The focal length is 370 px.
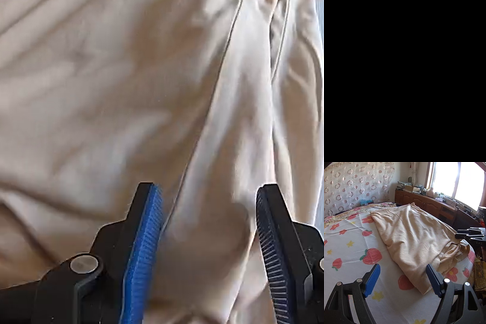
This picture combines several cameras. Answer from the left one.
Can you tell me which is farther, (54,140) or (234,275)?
(54,140)

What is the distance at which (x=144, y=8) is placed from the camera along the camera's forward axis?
0.191m

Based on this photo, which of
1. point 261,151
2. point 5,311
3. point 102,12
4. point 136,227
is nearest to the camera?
point 5,311

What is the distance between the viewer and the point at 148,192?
0.113m

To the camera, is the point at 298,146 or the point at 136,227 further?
the point at 298,146

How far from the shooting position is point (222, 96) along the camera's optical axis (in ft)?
0.482

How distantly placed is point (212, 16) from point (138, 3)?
4.5 centimetres

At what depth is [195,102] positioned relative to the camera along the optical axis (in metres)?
0.151

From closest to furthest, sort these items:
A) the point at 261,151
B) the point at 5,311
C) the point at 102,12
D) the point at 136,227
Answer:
the point at 5,311, the point at 136,227, the point at 261,151, the point at 102,12

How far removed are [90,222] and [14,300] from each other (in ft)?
0.177

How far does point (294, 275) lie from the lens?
0.078m

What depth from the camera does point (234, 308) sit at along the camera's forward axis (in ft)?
0.363

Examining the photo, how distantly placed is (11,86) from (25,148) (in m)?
0.041

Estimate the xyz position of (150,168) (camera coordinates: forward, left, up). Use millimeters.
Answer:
(136, 4, -2)

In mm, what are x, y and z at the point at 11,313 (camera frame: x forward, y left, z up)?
(72, 33, -34)

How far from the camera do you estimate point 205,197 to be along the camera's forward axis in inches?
4.87

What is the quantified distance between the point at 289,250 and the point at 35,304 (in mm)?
60

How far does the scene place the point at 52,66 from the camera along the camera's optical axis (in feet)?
0.576

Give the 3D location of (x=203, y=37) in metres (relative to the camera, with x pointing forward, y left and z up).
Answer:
(0.170, -0.019, 0.059)

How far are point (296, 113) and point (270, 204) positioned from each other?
60 mm

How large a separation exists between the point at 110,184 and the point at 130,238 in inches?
1.72

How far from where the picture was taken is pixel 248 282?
0.113m

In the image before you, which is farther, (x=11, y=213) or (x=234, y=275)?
(x=11, y=213)
